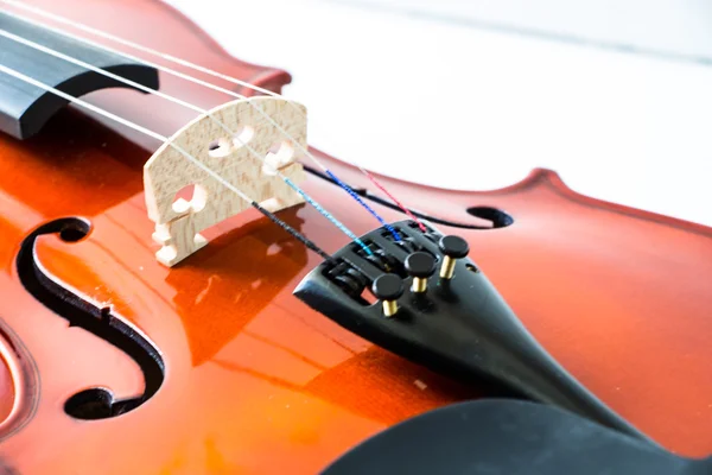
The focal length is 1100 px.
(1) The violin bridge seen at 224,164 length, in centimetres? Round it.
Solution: 5cm
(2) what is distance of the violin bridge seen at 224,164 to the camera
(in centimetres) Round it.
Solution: 26cm
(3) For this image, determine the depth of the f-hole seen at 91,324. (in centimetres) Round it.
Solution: 25cm
